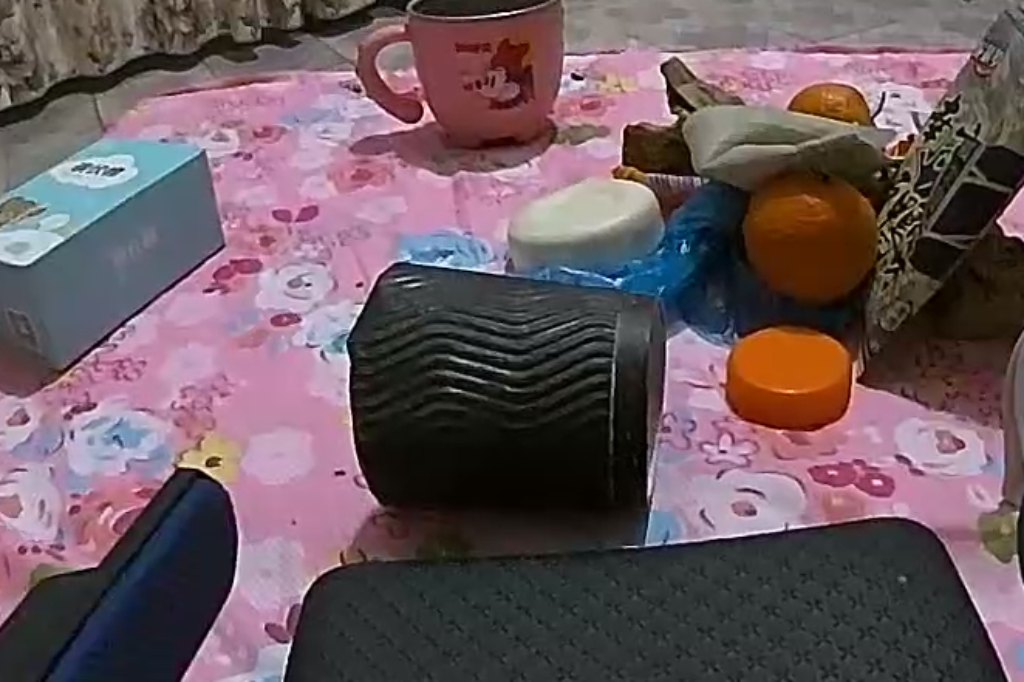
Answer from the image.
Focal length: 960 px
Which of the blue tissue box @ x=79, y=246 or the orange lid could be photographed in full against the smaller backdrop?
the orange lid
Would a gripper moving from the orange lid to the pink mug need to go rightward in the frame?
no
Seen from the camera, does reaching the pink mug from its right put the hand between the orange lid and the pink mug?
yes
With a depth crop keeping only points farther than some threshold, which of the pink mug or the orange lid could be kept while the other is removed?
the pink mug
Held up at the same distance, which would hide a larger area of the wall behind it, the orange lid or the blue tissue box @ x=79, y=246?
the blue tissue box
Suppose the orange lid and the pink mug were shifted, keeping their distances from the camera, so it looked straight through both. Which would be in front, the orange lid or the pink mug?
the orange lid
